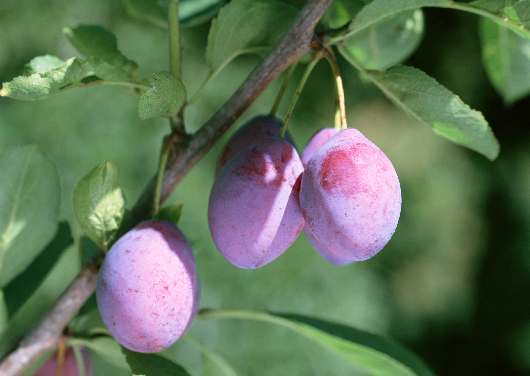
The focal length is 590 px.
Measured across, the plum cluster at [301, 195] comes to 66mm.
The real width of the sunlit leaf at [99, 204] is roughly 18mm.
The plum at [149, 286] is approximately 35mm in width.
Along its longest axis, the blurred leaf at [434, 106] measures 73mm.
